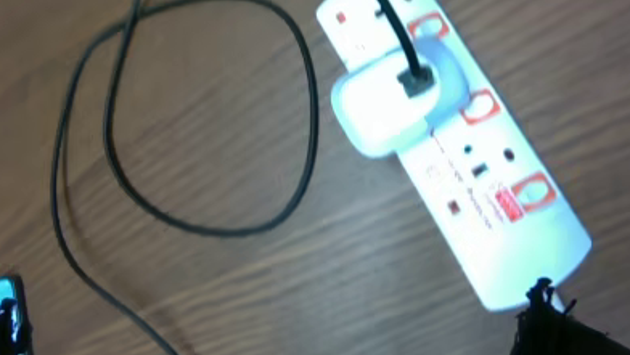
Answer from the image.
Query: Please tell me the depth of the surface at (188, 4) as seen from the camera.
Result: 37.5 cm.
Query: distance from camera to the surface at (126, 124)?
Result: 38.7 cm.
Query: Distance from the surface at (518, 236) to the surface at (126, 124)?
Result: 27.9 cm.
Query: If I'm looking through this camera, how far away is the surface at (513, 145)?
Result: 29.5 cm.
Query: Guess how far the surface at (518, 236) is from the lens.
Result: 29.1 cm.
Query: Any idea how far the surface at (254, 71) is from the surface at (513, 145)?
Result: 17.3 cm.
